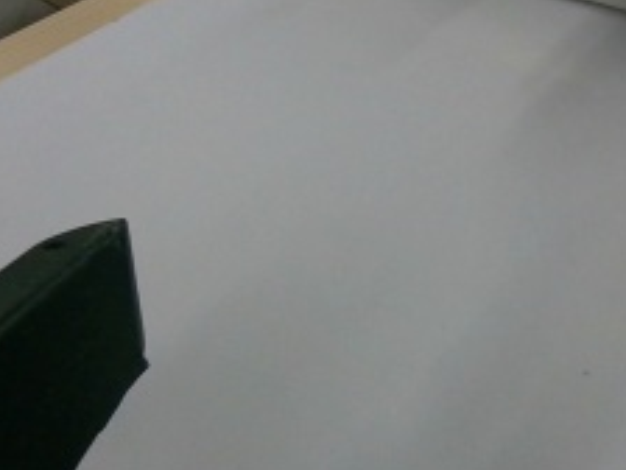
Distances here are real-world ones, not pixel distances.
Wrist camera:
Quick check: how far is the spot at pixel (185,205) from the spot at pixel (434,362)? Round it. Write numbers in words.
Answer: five inches
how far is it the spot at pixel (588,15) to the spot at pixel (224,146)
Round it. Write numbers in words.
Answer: nine inches
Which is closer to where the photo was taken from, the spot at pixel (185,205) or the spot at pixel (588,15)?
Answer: the spot at pixel (185,205)
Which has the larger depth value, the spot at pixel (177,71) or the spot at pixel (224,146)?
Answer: the spot at pixel (177,71)
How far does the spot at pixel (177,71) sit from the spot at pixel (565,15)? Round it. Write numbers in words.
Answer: nine inches
